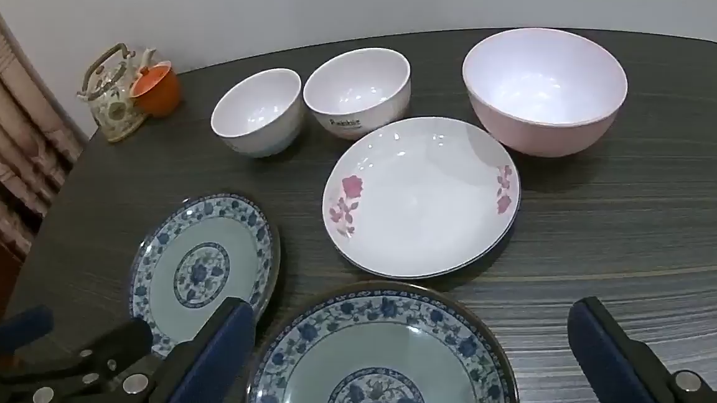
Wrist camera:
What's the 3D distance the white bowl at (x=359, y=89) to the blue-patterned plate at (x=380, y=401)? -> 0.333 m
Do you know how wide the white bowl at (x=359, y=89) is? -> 0.115 m
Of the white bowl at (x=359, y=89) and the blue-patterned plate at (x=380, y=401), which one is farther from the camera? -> The white bowl
